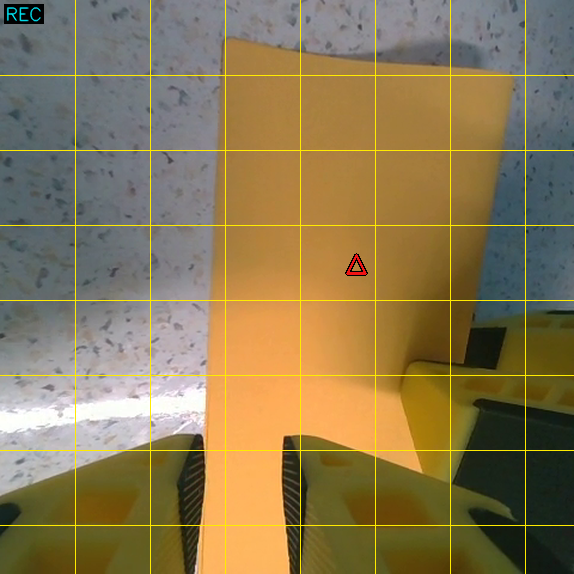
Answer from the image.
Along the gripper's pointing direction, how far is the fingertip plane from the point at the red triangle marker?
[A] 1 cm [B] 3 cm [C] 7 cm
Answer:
C
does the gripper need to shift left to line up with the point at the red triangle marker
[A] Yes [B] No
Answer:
B
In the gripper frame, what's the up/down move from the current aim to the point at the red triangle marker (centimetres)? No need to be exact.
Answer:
up by 1 cm
